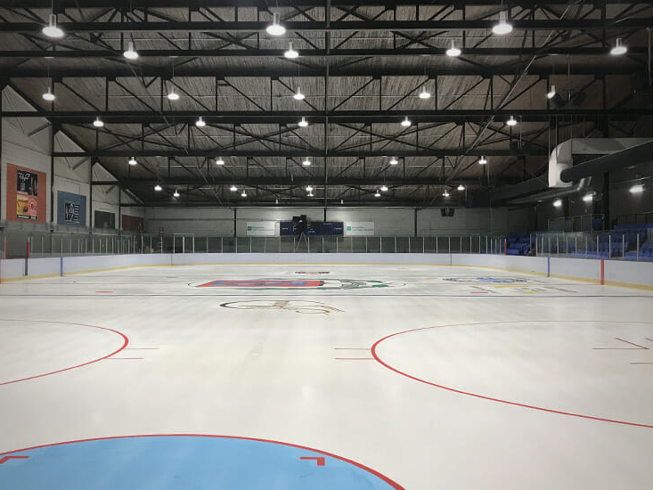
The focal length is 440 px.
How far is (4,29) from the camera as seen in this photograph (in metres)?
13.2

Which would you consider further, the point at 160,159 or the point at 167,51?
the point at 160,159

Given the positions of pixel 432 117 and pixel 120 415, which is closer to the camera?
pixel 120 415

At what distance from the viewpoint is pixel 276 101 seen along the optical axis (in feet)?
78.5

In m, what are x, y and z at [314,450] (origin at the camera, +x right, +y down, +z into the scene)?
(-0.09, 1.44, 3.08)

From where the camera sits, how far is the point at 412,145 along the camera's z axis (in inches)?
1203

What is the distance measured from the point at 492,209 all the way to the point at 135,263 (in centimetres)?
3357

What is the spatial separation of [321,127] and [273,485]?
28308 mm

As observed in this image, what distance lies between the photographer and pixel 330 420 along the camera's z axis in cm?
364

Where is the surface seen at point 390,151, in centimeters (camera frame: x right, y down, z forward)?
(425, -627, 2955)

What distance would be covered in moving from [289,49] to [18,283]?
45.0ft

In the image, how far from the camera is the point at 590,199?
3029 centimetres

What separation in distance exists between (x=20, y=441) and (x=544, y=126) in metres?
32.5

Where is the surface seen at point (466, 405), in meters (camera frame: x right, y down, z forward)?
(1.26, 1.46, 4.05)

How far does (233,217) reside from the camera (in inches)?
1746

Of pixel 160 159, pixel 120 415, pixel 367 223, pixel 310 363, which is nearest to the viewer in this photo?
pixel 120 415

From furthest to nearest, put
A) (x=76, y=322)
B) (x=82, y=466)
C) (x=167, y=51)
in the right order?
1. (x=167, y=51)
2. (x=76, y=322)
3. (x=82, y=466)

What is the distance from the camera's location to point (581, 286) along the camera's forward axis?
660 inches

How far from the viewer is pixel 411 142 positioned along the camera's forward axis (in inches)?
1201

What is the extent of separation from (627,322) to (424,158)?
92.5ft

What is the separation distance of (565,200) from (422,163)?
1173 cm

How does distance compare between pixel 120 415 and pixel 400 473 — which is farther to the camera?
pixel 120 415

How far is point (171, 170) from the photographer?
3682cm
